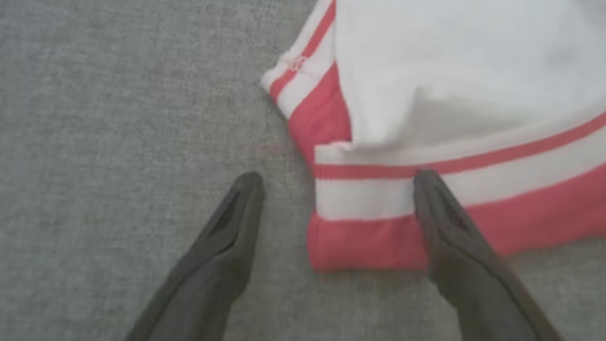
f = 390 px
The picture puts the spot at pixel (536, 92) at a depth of 0.11 meters.
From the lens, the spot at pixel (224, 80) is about 0.11 meters away.
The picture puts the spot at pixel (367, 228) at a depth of 0.10 meters.
